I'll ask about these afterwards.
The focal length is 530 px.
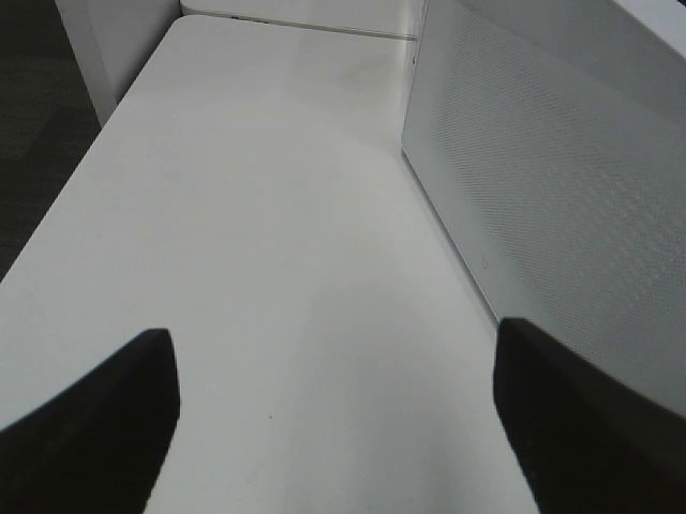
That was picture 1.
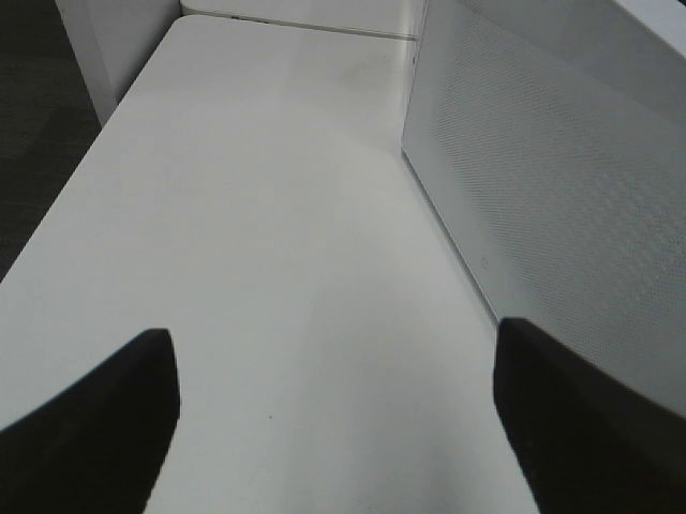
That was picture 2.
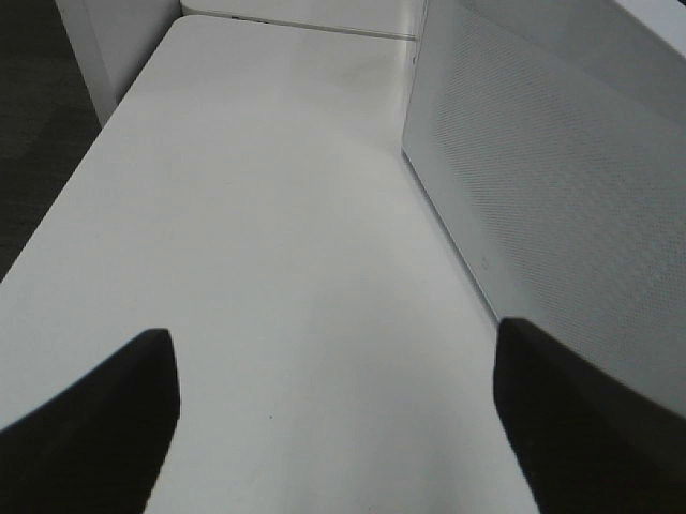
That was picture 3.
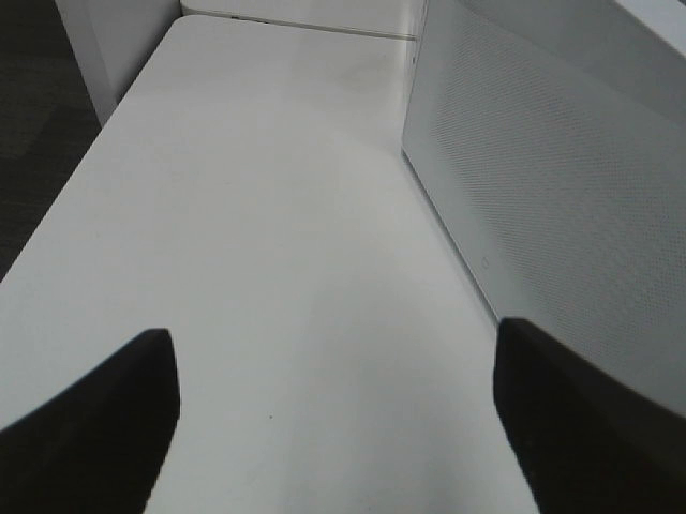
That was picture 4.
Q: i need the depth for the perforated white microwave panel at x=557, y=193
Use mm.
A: 328 millimeters.
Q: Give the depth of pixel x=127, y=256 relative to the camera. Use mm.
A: 448 millimeters.
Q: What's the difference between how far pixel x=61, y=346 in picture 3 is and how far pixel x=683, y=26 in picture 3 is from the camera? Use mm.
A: 148 millimeters.
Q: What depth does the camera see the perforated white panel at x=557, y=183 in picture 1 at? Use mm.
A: 326 millimeters.
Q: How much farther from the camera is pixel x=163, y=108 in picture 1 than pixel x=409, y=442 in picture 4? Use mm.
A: 223 millimeters.
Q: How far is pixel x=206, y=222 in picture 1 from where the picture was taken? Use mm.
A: 477 millimeters.
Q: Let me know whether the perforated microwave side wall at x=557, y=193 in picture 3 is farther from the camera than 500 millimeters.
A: Nope.
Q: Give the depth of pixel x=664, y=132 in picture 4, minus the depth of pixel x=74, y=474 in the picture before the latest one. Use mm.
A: 170 millimeters.
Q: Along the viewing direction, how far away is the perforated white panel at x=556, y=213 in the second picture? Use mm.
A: 331 millimeters.
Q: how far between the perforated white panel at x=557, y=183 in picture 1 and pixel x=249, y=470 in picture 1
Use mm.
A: 265 millimeters.
